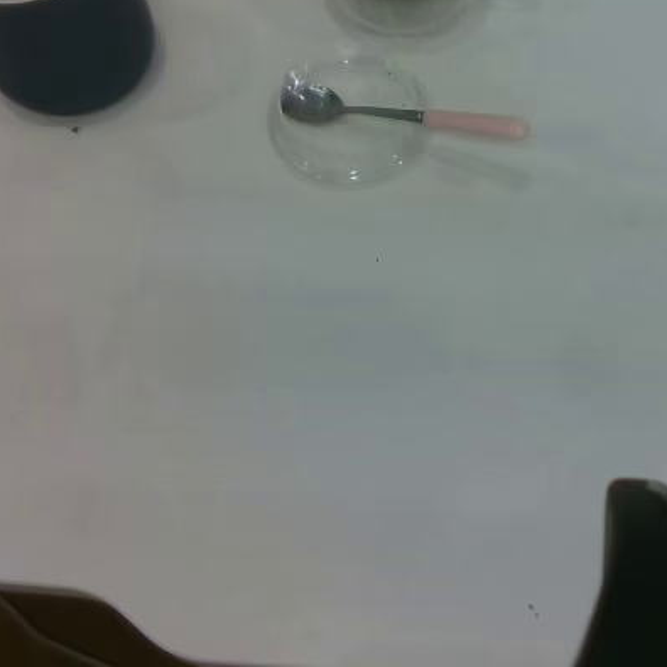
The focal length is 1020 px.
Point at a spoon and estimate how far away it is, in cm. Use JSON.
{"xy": [308, 102], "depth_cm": 56.3}
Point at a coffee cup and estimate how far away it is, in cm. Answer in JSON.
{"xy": [49, 4], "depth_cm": 49.2}
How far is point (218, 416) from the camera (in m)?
0.482
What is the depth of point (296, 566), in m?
0.449
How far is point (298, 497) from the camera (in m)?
0.464
